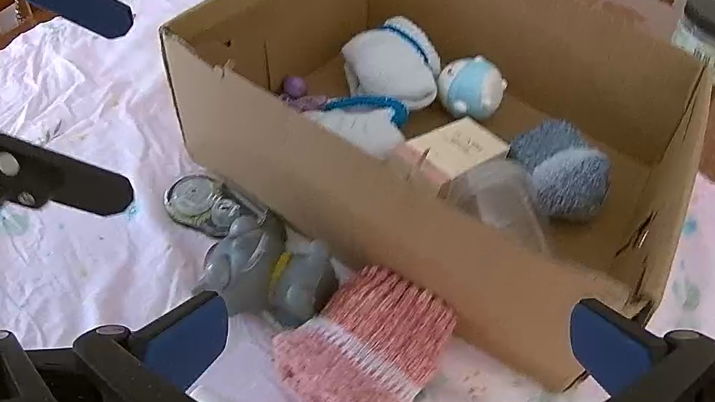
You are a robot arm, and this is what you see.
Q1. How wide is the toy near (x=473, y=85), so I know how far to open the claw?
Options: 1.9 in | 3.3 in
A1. 1.9 in

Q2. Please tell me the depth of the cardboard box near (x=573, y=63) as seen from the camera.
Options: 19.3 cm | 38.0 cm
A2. 38.0 cm

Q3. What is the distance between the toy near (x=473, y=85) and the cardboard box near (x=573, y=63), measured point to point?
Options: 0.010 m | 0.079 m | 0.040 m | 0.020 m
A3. 0.079 m

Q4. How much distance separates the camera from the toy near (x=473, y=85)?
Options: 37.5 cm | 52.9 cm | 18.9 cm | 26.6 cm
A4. 37.5 cm

